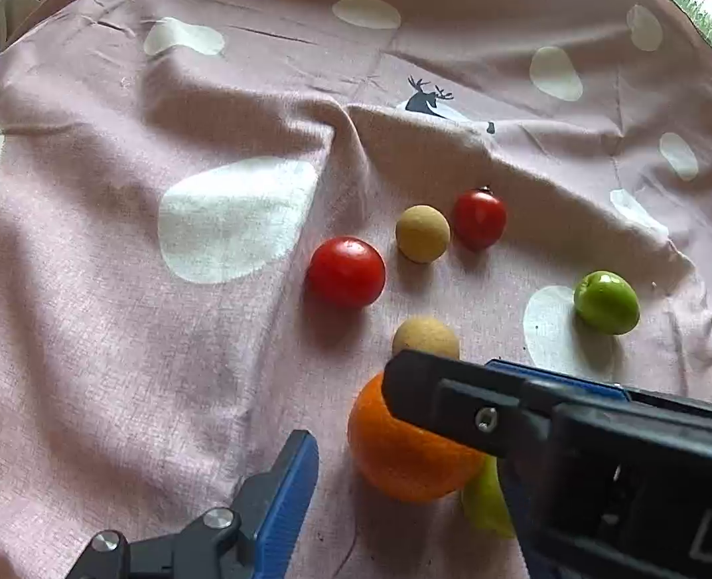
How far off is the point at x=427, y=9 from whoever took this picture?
Close to 34.7 cm.
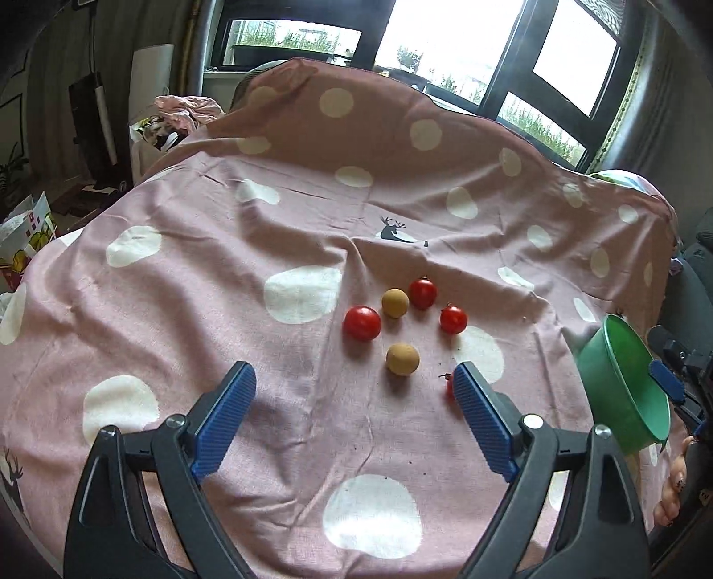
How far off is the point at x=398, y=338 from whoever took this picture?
Close to 24.0 cm.
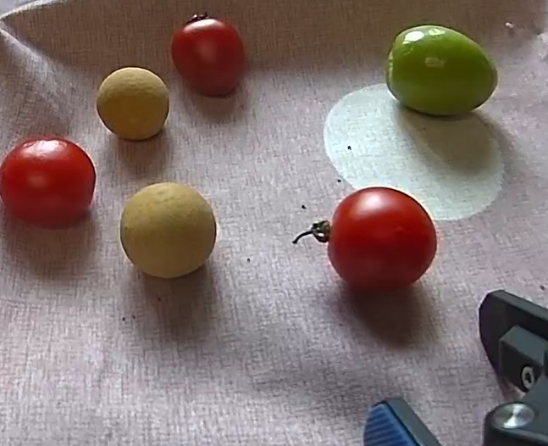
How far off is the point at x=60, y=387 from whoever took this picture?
Close to 11.5 cm.
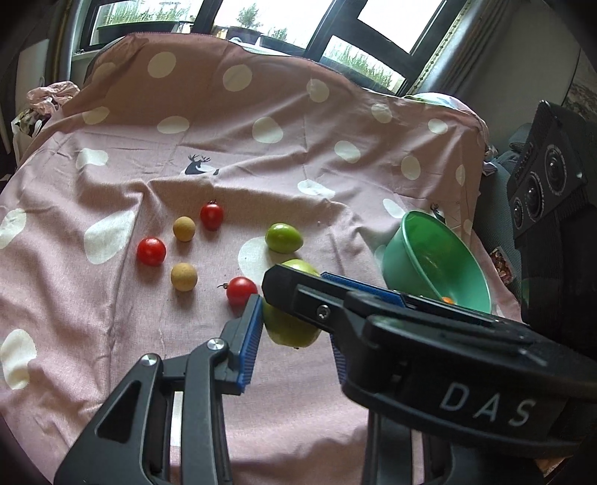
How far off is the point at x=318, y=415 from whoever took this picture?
Close to 15.8 cm.
